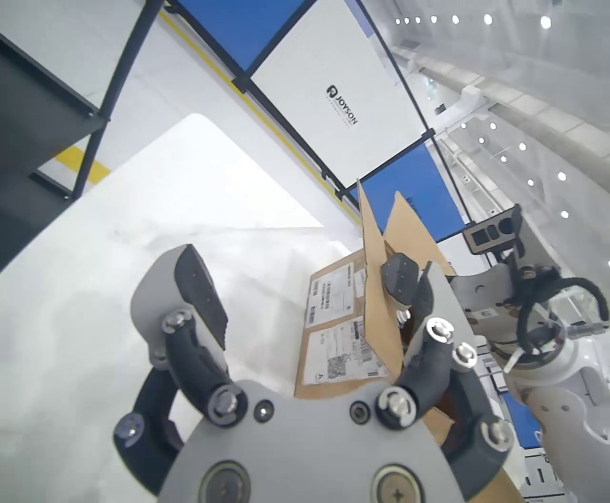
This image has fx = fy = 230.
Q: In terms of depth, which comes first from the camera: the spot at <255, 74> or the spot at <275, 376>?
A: The spot at <275, 376>, I think.
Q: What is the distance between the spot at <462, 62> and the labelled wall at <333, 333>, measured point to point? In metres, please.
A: Around 8.308 m, point to point.
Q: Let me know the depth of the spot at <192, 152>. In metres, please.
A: I'd estimate 0.352 m.
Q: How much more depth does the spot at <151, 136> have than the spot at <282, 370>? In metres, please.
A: By about 0.774 m.
